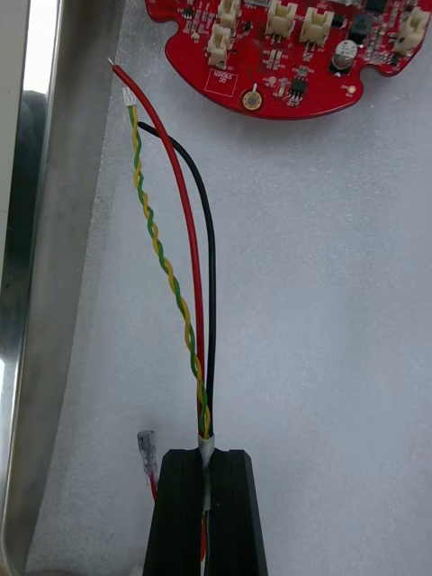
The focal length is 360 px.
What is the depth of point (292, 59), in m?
0.11
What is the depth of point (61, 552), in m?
0.16
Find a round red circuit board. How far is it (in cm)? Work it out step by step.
Location: (279, 44)
Opposite edges: (168, 59), (410, 59)
Size in pixels = 410 - 168 = 242 px
Physical size ≈ 7.6 cm
Depth = focal length · physical size / size in pixels = 360 · 7.6 / 242 = 11.3 cm
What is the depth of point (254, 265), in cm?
13.8
